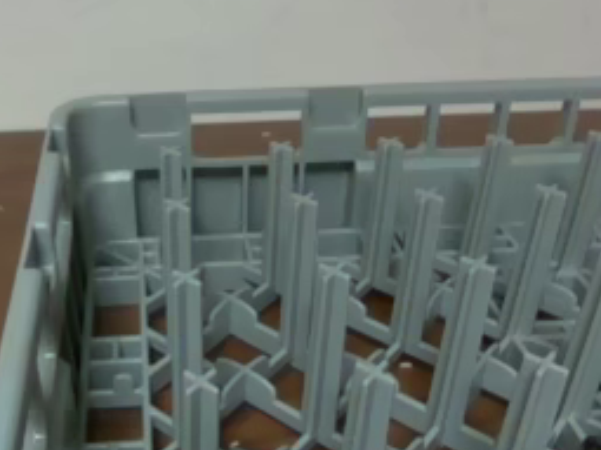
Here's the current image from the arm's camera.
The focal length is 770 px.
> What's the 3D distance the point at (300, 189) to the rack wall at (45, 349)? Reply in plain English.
Around 0.213 m.
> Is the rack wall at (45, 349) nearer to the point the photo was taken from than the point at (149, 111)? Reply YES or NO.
YES
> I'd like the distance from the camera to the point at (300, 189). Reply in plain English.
Roughly 0.429 m from the viewpoint.
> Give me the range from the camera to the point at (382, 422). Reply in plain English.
Somewhere near 0.247 m.
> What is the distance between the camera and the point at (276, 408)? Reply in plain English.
That's 0.322 m.
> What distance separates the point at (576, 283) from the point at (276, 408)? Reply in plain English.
That's roughly 0.189 m.
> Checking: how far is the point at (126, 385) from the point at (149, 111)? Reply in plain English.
Somewhere around 0.146 m.
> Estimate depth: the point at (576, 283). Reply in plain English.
About 0.425 m.
